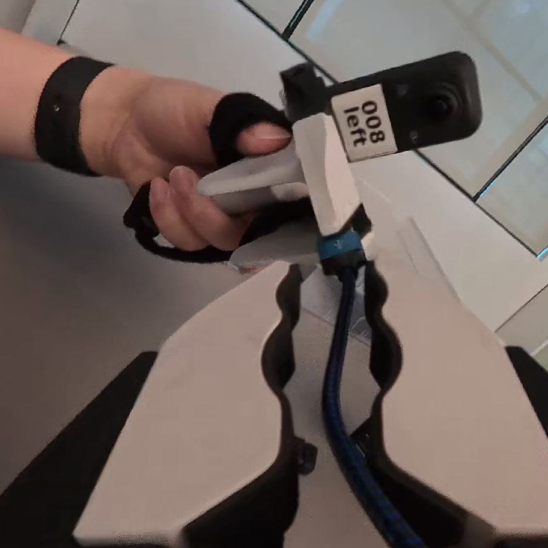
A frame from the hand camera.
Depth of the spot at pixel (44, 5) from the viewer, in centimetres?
231.8 centimetres.
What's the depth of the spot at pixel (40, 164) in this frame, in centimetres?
40.9 centimetres.
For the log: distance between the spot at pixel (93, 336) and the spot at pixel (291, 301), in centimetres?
21.6 centimetres.
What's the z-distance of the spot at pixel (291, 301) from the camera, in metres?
0.116 metres.
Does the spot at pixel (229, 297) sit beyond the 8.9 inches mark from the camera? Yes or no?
No.
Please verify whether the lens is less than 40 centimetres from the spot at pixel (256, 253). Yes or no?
Yes.
